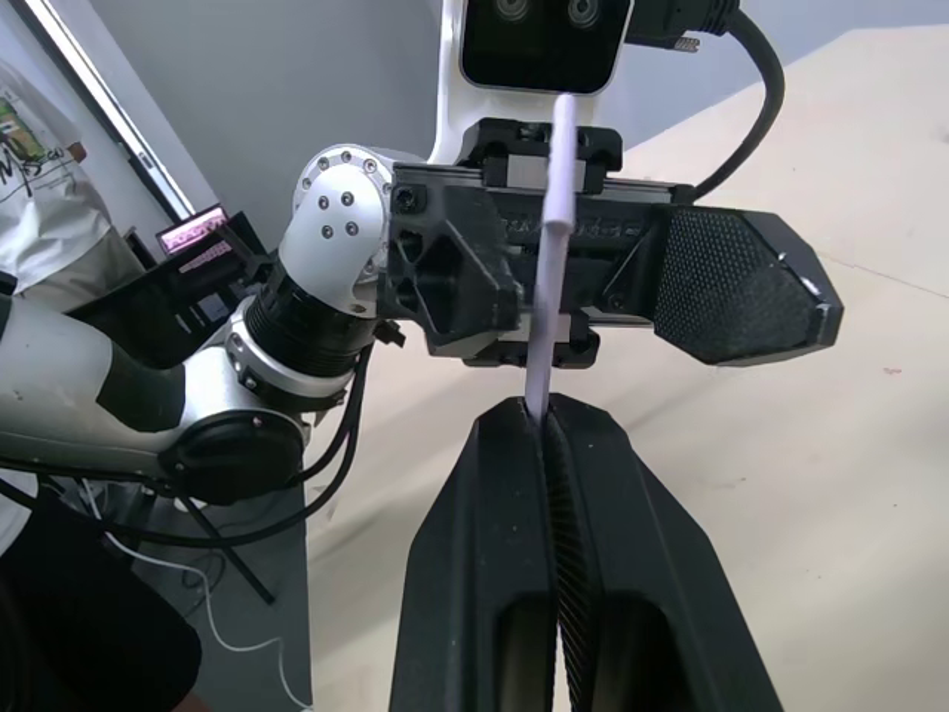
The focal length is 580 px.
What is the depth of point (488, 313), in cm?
9.1
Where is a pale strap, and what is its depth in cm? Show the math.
Position in the image: (546, 260)
Endpoints: (536, 424), (571, 95)
Span in pixels = √((571 - 536)² + (424 - 95)²) = 331 px
Actual span ≈ 5.1 cm
Distance = focal length × actual span / span in pixels = 580 × 5.1 / 331 = 8.9 cm
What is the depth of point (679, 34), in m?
0.155
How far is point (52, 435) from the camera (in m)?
0.245
